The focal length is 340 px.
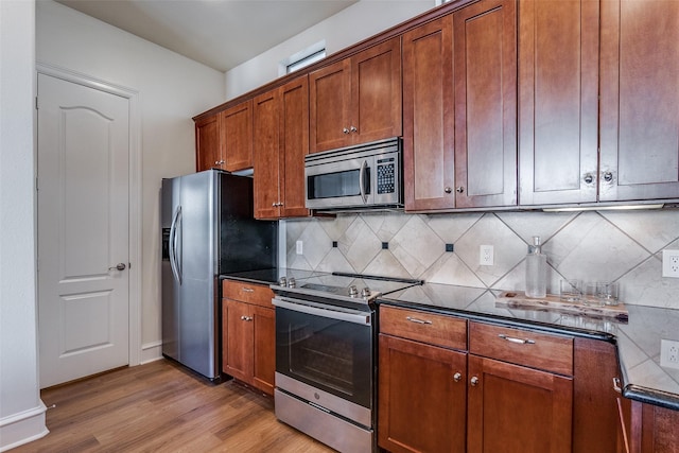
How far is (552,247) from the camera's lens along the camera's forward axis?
177cm

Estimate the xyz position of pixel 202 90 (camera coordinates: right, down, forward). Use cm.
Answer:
(-149, -147, 364)

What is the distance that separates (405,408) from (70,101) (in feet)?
10.9

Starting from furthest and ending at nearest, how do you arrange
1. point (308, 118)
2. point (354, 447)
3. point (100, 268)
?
point (100, 268), point (308, 118), point (354, 447)

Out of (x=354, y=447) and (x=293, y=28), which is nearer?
(x=354, y=447)

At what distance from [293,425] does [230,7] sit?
3117mm

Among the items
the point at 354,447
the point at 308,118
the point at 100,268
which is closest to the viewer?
the point at 354,447

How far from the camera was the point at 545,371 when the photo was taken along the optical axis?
4.17 feet

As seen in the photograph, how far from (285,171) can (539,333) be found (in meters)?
1.92

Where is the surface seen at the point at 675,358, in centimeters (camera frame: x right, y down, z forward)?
(92, 36, 92)

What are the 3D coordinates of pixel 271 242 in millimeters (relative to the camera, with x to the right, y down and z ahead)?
(-630, 146, 3092)

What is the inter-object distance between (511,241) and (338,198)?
105 cm

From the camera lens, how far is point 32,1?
2033 mm

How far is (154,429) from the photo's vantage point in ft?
6.92

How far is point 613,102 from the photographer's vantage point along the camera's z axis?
135 centimetres

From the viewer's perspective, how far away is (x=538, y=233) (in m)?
1.81

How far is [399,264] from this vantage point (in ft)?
7.68

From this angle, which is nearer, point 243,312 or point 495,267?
point 495,267

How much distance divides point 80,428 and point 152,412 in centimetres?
40

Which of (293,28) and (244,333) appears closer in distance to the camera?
(244,333)

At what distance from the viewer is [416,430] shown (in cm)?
162

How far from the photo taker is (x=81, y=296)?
109 inches

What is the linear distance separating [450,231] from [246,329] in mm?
1611
